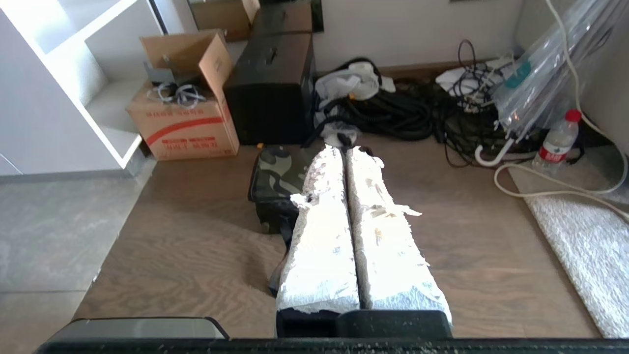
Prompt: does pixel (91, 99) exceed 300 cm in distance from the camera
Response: no

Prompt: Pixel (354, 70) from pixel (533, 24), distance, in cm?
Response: 65.3 cm

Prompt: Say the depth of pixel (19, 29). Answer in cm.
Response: 68.2 cm

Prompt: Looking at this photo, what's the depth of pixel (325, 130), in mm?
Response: 1155 mm

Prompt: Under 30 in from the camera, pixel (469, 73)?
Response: no

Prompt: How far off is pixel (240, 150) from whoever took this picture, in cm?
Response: 116.3 cm

